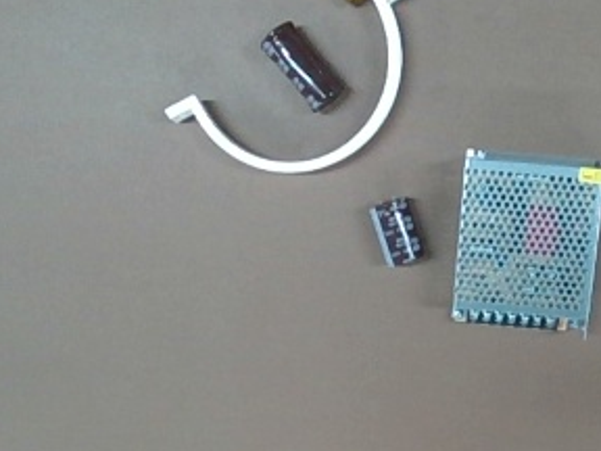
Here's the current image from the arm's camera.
Euclidean the dark cylindrical electrolytic capacitor at 301,65–the point at 11,268 (centimetres): 28.7
d(the point at 332,372, the point at 372,147) (centimetres): 17.9
the dark cylindrical electrolytic capacitor at 301,65 distance to camera (centimetres): 59.4
the point at 11,268 camera range (centimetres): 68.2
depth to the point at 372,147 (centimetres): 61.7
the point at 435,291 distance from viewpoint (centimetres): 61.8
the point at 228,276 distance from lens (centimetres): 64.8
